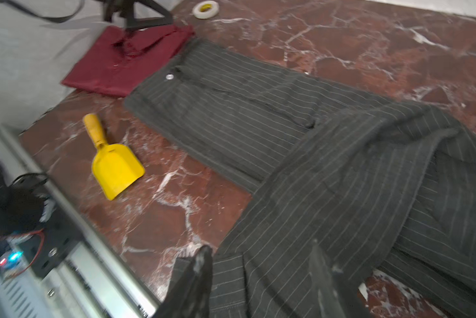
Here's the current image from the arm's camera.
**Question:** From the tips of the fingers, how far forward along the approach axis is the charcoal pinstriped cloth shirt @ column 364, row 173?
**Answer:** 19.2cm

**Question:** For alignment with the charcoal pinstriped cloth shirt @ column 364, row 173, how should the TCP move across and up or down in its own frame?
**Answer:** right 15.6cm; down 10.6cm

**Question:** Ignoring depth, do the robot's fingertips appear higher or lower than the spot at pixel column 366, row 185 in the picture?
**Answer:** lower

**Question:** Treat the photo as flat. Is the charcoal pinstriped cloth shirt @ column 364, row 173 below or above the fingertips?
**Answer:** above

